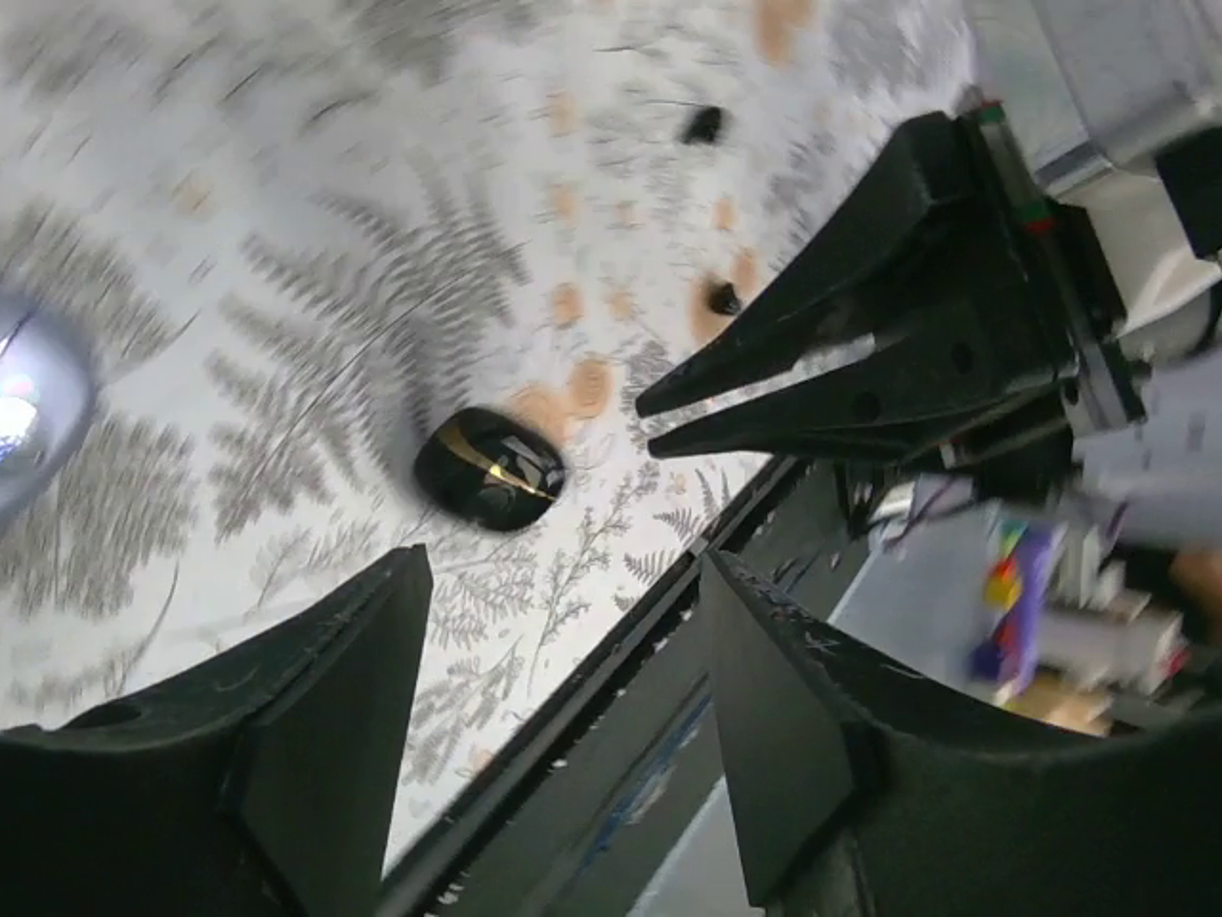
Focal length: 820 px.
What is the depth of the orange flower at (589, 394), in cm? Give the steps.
Actual size ≈ 2.7 cm
Opposite edges: (589, 358), (589, 419)
Apparent size = 419 - 358 = 61 px
Depth = focal length * actual size / apparent size = 820 * 2.7 / 61 = 36.3 cm
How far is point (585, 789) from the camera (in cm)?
39.7
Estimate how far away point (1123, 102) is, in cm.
11.2
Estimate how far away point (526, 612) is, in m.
0.354
